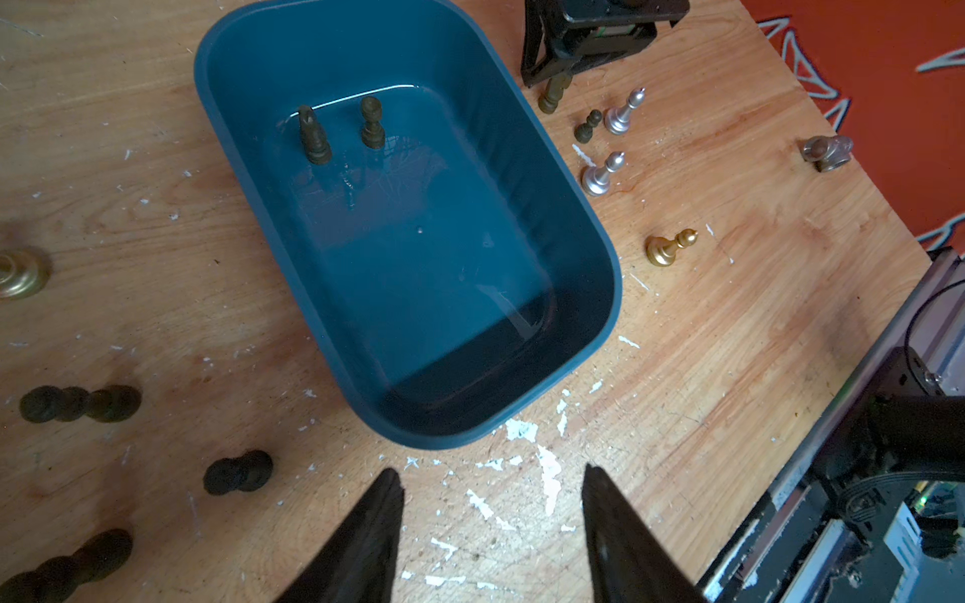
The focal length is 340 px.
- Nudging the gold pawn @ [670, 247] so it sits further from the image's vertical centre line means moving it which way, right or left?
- right
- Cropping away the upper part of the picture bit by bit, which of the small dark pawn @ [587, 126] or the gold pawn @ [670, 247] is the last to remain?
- the gold pawn
